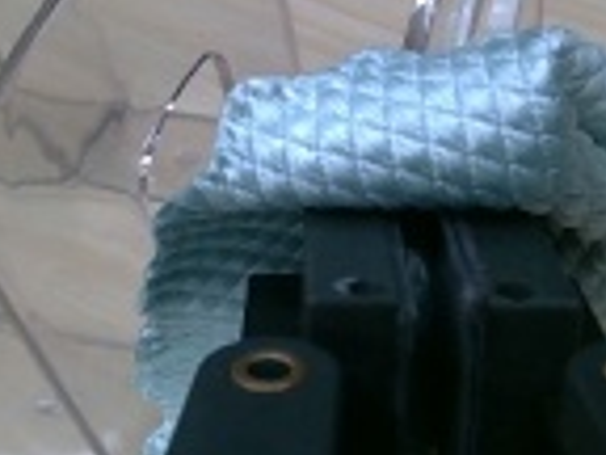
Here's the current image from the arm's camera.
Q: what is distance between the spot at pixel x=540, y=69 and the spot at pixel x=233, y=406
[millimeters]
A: 44 millimeters
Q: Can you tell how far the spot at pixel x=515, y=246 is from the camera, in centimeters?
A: 8.2 centimeters
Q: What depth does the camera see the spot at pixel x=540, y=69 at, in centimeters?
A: 8.7 centimeters
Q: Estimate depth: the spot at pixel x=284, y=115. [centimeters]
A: 9.0 centimeters
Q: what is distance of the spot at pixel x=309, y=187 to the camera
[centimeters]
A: 9.0 centimeters
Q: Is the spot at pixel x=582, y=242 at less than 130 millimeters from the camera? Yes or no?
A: Yes
